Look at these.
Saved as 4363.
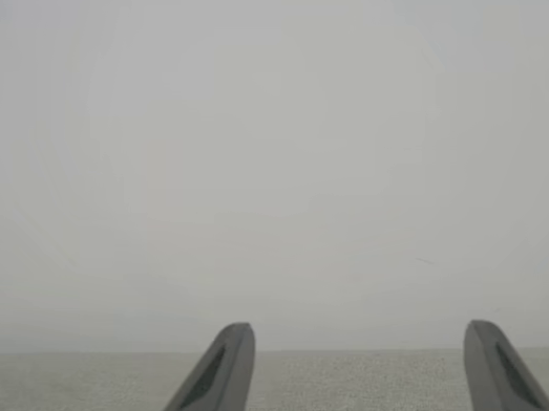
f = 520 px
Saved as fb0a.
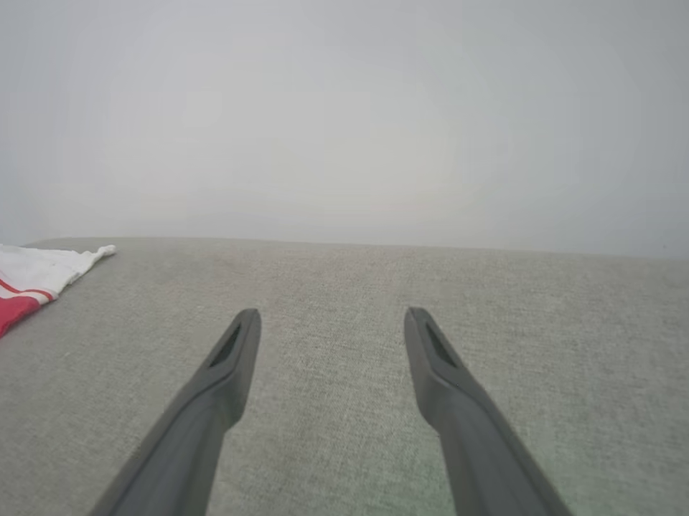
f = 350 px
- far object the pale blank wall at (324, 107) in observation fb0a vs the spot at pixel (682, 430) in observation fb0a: pale blank wall at (324, 107) in observation fb0a
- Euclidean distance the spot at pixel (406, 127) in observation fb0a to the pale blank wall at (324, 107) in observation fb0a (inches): 3.7
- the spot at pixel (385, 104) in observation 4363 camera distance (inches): 19.9
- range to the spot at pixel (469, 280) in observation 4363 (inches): 21.3
